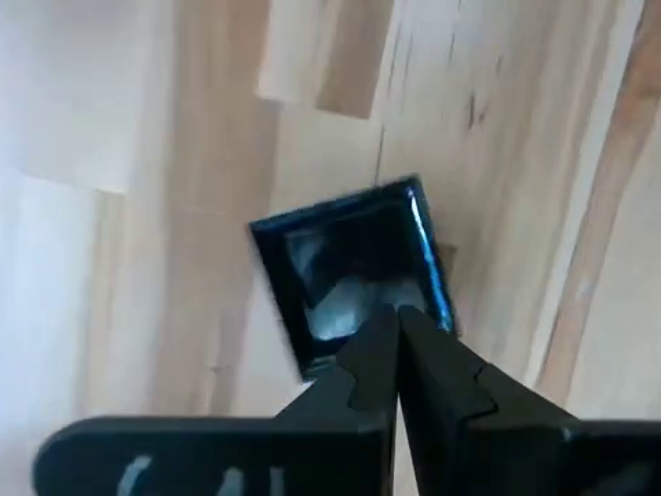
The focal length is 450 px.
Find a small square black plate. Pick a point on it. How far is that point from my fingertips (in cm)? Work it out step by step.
Where the fingertips would meet: at (402, 330), depth ~ 11.0 cm
Small square black plate: at (347, 248), depth ~ 16.4 cm
Ahead = object depth - fingertip depth = 16.4 - 11.0 = 5.4 cm
Right of the fingertips ~ -1.5 cm
Down from the fingertips ~ -2.0 cm
Distance = sqrt(ahead**2 + right**2 + down**2) = sqrt(5.4**2 + (-1.5)**2 + (-2.0)**2) = 6.0 cm
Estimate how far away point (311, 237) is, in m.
0.16
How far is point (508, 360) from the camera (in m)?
0.18
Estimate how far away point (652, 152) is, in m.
0.17
